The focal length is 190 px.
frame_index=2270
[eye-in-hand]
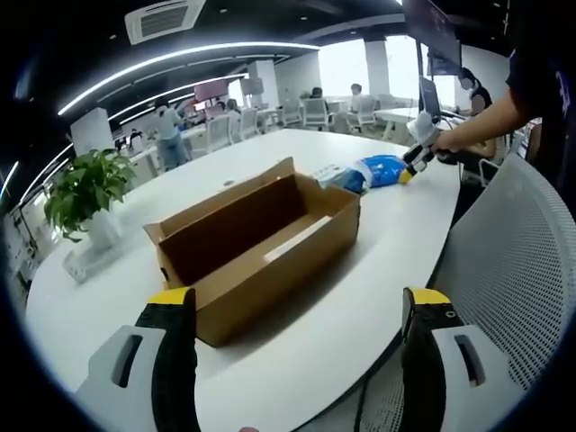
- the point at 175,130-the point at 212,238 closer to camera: The point at 212,238.
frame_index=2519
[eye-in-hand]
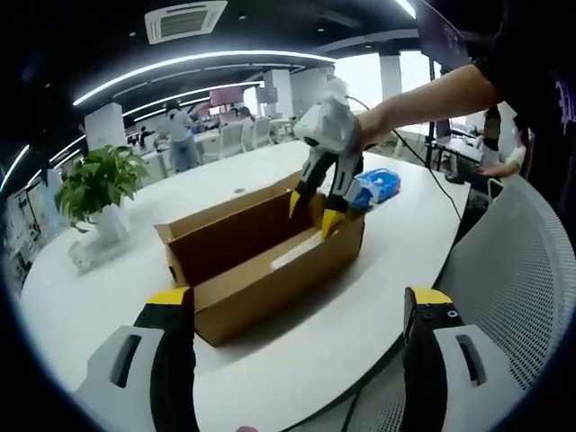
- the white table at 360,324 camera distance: 212mm.
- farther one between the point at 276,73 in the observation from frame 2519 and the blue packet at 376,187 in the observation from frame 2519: The point at 276,73 in the observation from frame 2519.
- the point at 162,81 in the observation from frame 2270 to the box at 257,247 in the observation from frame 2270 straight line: 6497mm.
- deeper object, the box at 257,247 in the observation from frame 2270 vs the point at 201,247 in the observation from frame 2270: The box at 257,247 in the observation from frame 2270.
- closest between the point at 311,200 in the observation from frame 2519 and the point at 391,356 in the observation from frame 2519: The point at 391,356 in the observation from frame 2519.
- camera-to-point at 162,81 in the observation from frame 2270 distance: 3668mm.
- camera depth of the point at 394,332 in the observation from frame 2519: 189mm.
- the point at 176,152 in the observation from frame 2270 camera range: 2308mm.
